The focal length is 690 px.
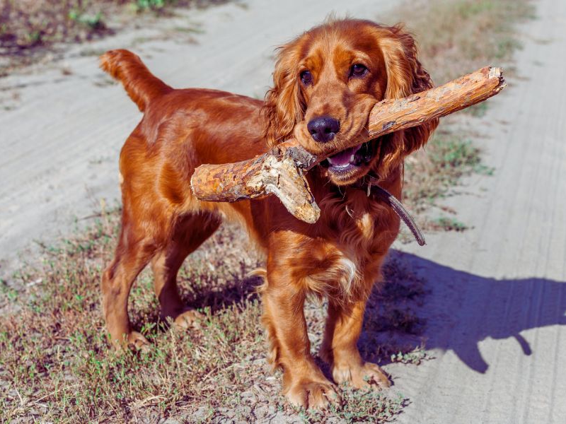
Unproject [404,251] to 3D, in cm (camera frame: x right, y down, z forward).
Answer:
(85, 27, 481)

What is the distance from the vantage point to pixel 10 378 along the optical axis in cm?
340

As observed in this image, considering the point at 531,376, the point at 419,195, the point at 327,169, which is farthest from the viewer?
the point at 419,195

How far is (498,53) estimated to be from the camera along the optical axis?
9.72 meters

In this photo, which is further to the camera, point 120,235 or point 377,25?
point 120,235

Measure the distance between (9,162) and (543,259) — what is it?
444 cm

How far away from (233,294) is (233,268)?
30 cm

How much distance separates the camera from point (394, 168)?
3.03 m

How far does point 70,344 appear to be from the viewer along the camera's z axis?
374cm

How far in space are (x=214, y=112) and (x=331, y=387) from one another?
4.95ft

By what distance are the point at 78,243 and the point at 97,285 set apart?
64 centimetres

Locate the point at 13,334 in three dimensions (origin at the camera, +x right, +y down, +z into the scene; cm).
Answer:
(-146, 66, 374)

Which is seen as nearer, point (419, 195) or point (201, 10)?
point (419, 195)

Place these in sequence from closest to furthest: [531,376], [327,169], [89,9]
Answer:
[327,169], [531,376], [89,9]

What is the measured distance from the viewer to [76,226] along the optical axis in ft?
16.5

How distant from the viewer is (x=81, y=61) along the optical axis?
27.5 ft

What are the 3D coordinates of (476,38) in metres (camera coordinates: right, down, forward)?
(2.82, -2.53, 10.01)

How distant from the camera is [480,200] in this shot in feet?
18.6

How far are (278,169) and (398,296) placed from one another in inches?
74.7

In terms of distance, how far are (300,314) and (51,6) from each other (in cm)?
788

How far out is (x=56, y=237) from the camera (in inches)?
195

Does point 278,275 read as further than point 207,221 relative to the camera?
No

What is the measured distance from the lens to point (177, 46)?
932cm
